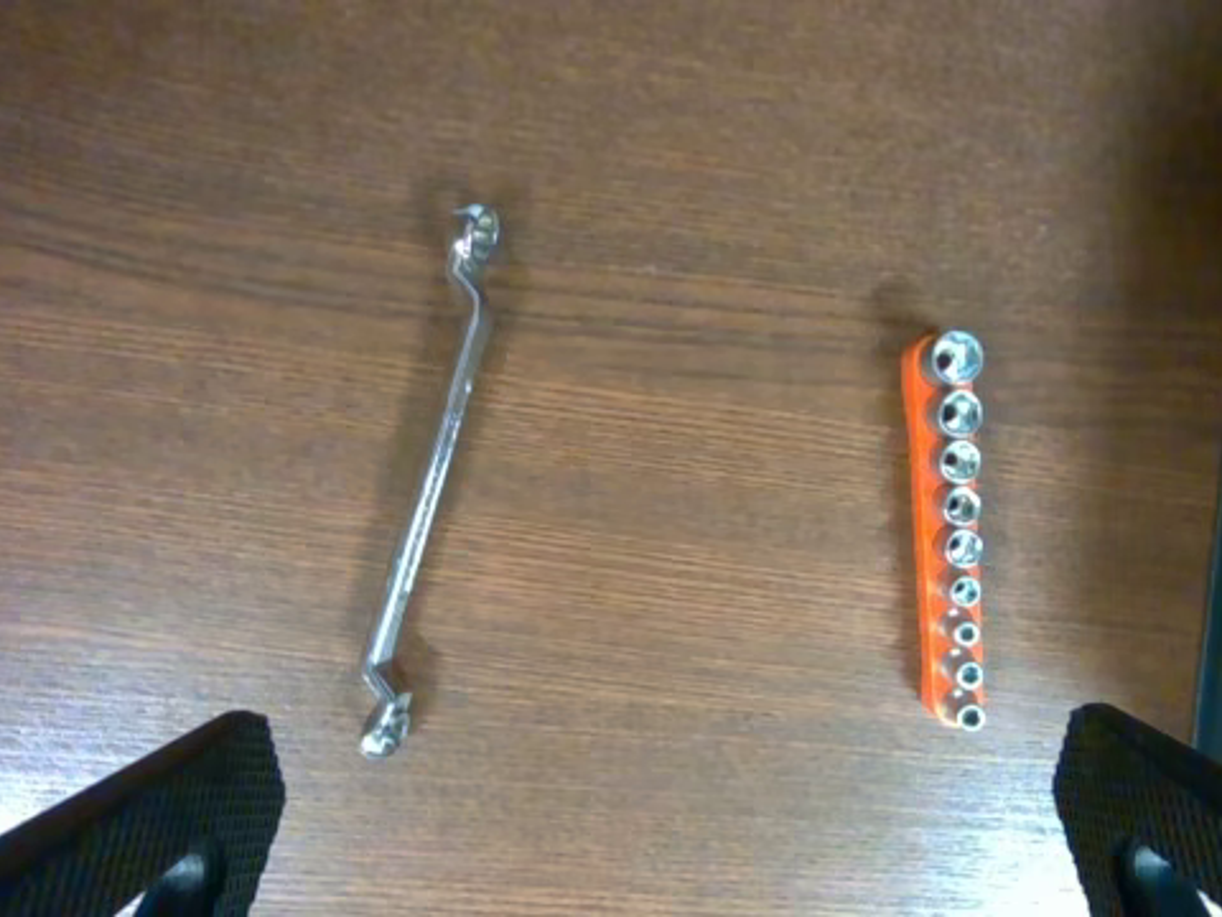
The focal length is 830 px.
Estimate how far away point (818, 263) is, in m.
0.258
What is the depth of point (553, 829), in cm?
25.7
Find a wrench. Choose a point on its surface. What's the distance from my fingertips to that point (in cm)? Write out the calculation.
Where the fingertips would meet: pixel (665, 753), depth ≈ 9.5 cm
Wrench: pixel (482, 227), depth ≈ 24.3 cm
Forward = object depth − fingertip depth = 24.3 − 9.5 = 14.8 cm
Right of the fingertips ≈ -5.5 cm
Down from the fingertips ≈ -10.2 cm
Straight-line distance = √(forward² + right² + down²) = √(14.8² + (-5.5)² + (-10.2)²) = 18.8 cm
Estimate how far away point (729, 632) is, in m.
0.260
